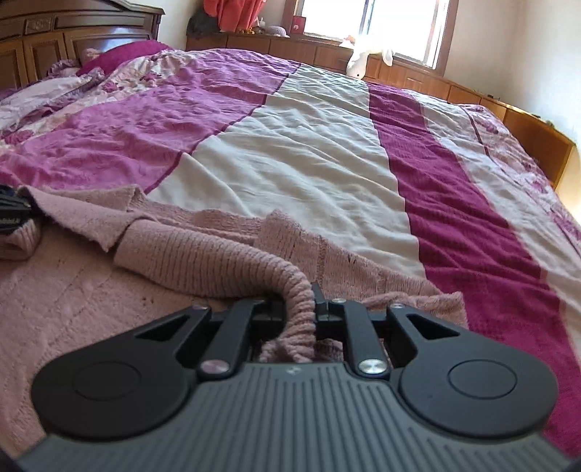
Input: I'd like to know which is nearer the camera: the spot at <106, 354> or the sleeve seen at <203, 254>. Tell me briefly.
Output: That's the spot at <106, 354>.
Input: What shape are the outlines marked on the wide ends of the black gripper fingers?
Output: They are oval.
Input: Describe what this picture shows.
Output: A black gripper is holding a piece of pink knitted clothing over a bed with a purple and cream striped cover, with a window in the background.
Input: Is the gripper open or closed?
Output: Mostly closed, pinching fabric
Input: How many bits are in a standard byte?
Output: Eight bits
Input: quick q: the spot at <163, 336> under 30 mm from the cam?
Output: no
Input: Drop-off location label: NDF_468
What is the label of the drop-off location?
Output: The drop-off location label is NDF_468.
